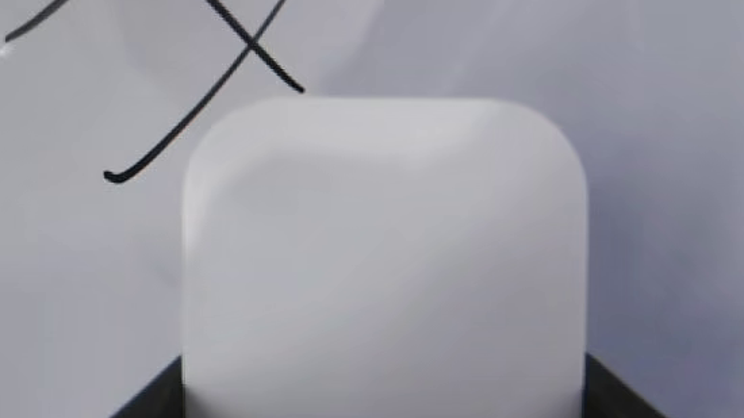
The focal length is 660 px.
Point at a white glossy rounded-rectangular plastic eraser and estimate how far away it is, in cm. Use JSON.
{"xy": [386, 253], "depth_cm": 9.8}
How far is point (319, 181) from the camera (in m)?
0.098
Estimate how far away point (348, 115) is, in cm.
9.9
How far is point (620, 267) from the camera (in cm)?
17.0
